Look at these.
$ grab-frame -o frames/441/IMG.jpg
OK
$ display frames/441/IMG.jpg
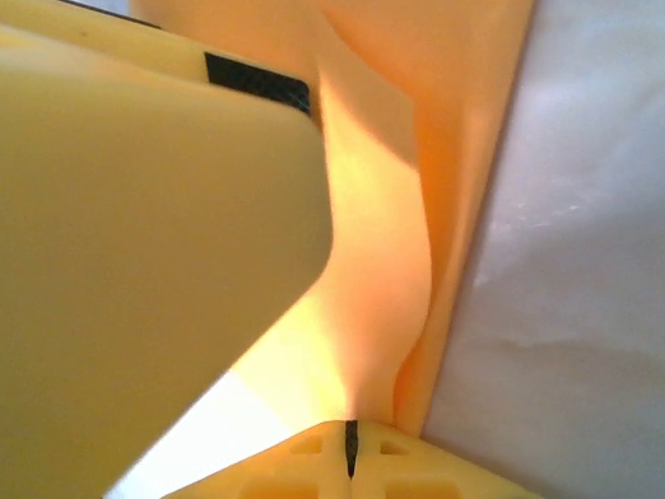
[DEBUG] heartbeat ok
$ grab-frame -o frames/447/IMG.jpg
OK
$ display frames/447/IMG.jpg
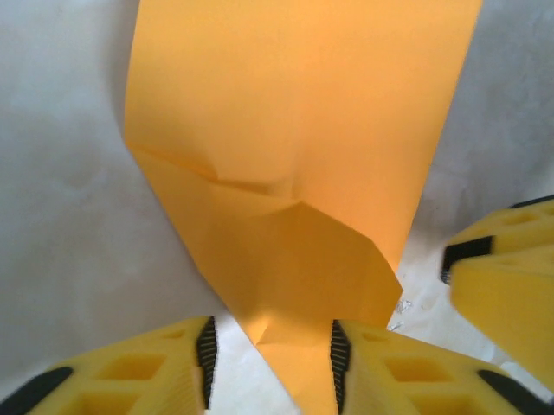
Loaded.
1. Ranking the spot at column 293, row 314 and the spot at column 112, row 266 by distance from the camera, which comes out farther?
spot at column 293, row 314
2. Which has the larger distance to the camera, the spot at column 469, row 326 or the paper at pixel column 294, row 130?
spot at column 469, row 326
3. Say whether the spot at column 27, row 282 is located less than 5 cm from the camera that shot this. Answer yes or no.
no
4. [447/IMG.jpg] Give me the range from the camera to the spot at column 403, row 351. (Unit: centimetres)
7.1
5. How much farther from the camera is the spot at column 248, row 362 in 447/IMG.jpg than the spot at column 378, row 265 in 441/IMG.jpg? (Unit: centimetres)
3.8
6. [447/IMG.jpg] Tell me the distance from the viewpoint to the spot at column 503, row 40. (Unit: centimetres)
15.6
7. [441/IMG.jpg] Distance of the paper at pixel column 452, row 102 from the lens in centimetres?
6.2
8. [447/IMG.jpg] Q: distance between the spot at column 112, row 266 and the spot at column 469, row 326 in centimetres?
17.4
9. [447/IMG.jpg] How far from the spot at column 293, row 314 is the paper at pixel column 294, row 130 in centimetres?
6.3
